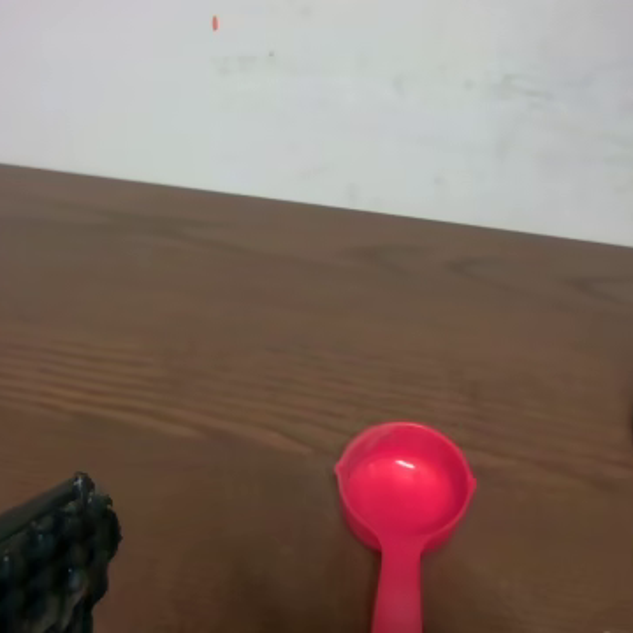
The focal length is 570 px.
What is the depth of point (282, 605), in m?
0.243
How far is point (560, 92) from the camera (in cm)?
53.5
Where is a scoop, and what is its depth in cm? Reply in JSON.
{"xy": [407, 484], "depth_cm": 29.3}
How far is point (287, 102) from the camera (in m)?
0.560
